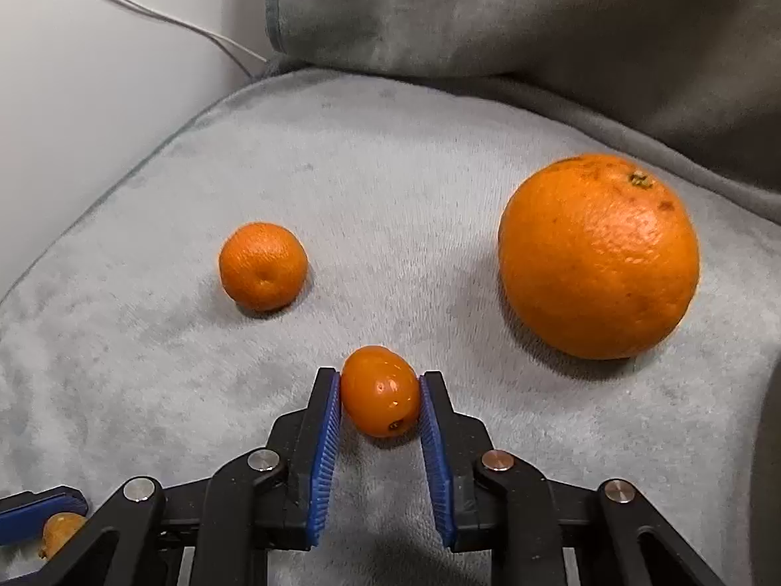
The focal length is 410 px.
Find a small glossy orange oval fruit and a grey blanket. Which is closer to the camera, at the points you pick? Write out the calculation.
Small glossy orange oval fruit: at (380, 385), depth ≈ 11.3 cm
Grey blanket: at (119, 364), depth ≈ 16.2 cm
Compare the depths: 11.3 < 16.2
Closer: small glossy orange oval fruit
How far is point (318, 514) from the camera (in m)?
0.07
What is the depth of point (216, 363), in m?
0.16
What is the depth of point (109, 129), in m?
0.26
